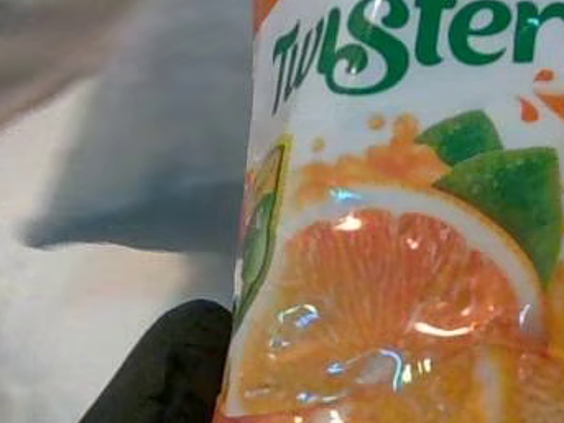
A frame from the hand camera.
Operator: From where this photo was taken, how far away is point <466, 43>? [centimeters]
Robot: Roughly 6.9cm.
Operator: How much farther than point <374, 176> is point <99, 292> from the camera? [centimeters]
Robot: Roughly 34.0cm.
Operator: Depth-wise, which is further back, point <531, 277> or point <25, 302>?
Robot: Point <25, 302>.
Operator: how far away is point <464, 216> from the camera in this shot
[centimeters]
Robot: Roughly 6.3cm.
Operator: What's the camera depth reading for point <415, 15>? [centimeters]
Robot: Roughly 7.0cm.
